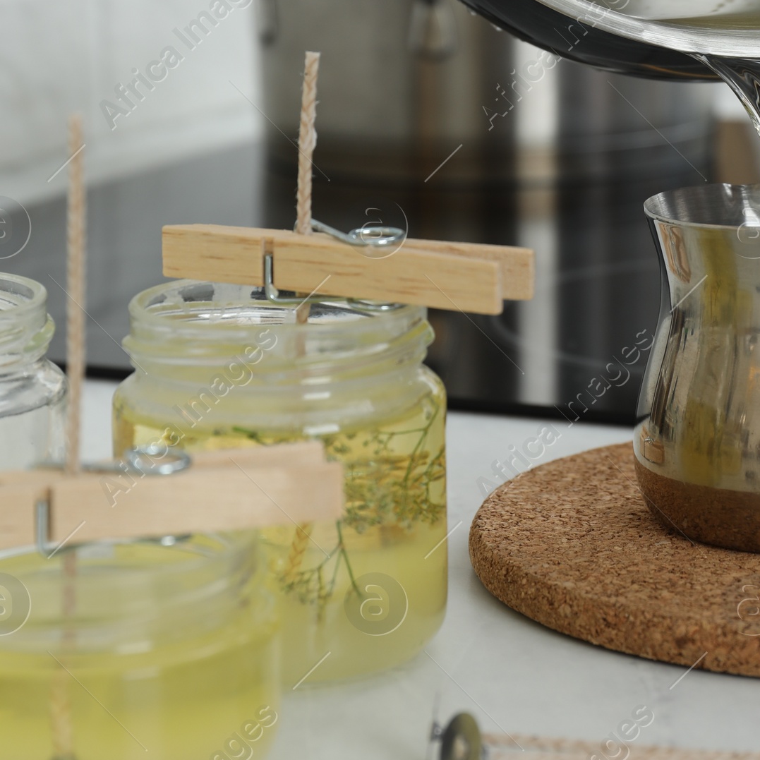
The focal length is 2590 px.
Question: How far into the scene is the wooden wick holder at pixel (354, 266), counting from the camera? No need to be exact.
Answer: Relative to the camera, the wooden wick holder at pixel (354, 266) sits at a depth of 495 millimetres.

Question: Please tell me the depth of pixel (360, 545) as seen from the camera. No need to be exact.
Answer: The distance from the camera to pixel (360, 545) is 484 millimetres.

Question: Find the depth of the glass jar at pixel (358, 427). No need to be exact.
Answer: Along the camera's viewing axis, the glass jar at pixel (358, 427) is 487 millimetres out.

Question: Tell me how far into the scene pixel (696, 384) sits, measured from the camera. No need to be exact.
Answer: Pixel (696, 384) has a depth from the camera of 530 millimetres.

